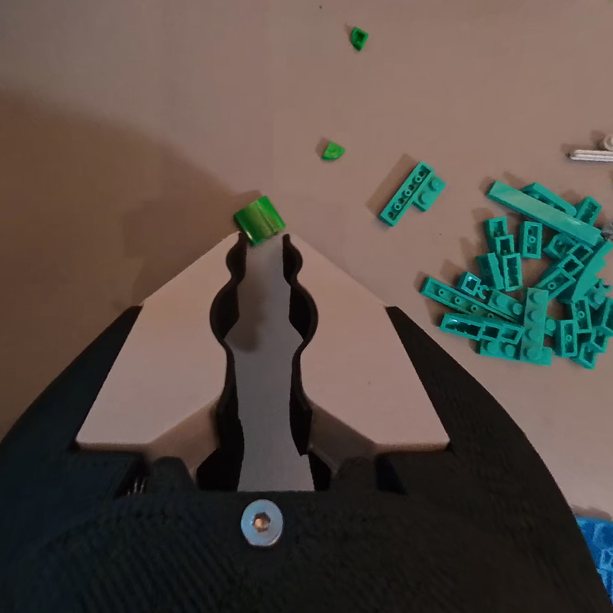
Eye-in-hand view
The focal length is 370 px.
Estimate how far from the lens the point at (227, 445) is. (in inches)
6.1 inches
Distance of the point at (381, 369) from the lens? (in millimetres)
82 millimetres
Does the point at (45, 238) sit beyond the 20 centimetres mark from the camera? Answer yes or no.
no
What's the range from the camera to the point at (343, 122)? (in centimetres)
16.2 centimetres
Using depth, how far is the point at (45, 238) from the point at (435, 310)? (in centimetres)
17.1 centimetres
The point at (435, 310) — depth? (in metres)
0.171 metres
